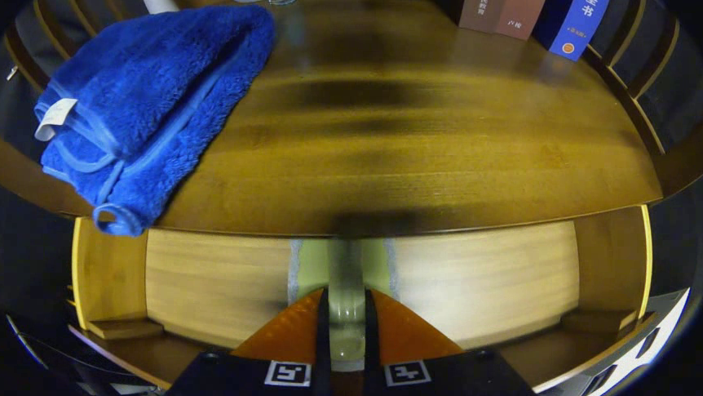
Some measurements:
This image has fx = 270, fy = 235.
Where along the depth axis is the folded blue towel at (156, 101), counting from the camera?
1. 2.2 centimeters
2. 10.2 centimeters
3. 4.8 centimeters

2

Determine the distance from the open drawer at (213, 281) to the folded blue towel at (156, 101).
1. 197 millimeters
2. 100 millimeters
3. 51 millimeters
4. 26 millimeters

1

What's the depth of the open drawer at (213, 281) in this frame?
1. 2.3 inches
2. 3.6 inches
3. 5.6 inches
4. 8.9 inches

4

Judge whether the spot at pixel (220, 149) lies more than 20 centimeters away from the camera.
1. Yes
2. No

2

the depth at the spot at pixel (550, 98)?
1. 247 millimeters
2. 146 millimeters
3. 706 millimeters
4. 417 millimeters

2

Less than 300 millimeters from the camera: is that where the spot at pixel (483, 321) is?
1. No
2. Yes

2

